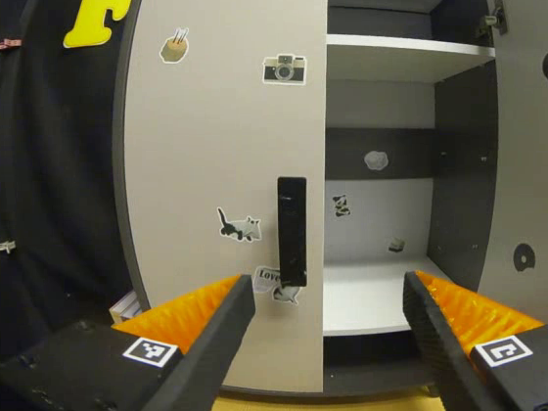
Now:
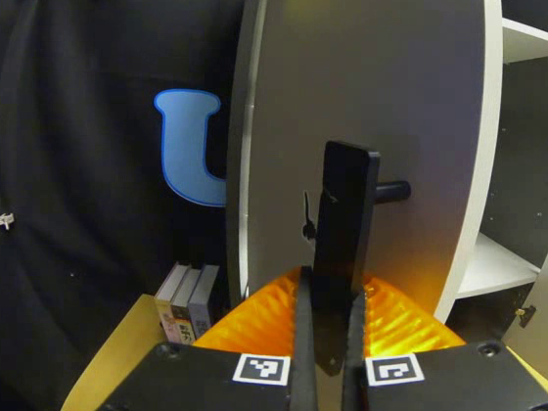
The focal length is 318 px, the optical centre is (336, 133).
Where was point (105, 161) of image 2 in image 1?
[83, 197]
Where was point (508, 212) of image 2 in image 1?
[452, 241]
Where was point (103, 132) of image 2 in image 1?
[79, 171]
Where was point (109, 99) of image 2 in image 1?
[81, 143]
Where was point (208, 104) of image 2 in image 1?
hidden
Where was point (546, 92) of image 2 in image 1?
[472, 109]
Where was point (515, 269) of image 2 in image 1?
hidden
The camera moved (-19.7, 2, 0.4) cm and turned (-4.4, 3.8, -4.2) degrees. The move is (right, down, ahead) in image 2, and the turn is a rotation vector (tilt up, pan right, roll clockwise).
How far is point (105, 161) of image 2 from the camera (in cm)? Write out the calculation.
Same point in image 1: (83, 197)
Lens distortion: too large to triangulate
Depth ≈ 61.1 cm
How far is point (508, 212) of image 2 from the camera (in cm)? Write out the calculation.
Same point in image 1: (452, 241)
Lens distortion: too large to triangulate
Depth ≈ 58.6 cm
